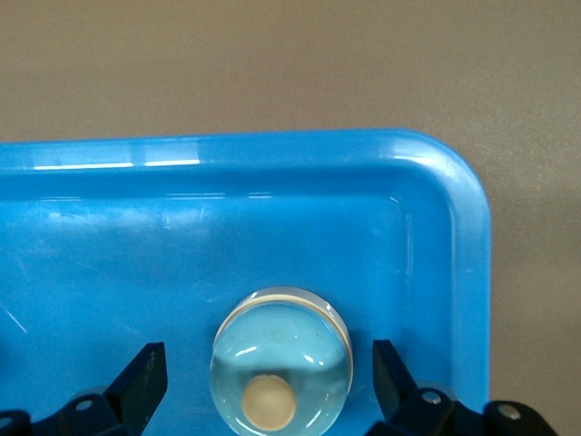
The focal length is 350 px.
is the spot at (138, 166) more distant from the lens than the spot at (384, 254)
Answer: No
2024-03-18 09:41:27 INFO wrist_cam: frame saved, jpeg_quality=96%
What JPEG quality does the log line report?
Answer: 96%
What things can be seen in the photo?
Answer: A blue tray, a round glossy object with a beige circle, two black gripper fingers and a brownish surface are in view.
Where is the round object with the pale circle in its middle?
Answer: It is in the blue tray, between the two black gripper fingers.
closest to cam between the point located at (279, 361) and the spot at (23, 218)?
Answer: The point located at (279, 361)
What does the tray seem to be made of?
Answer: Shiny plastic
